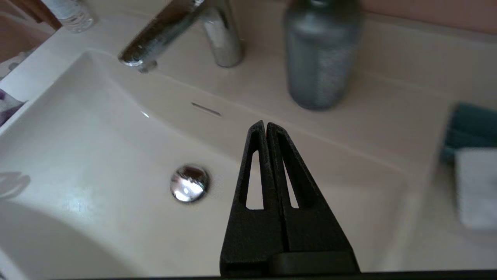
Query: Relative to the towel at (11, 104), is the camera's pointing error a rightward one?
Result: yes
Query: If the robot kept only the left half of the image, would the towel at (11, 104) still be visible?
Result: yes
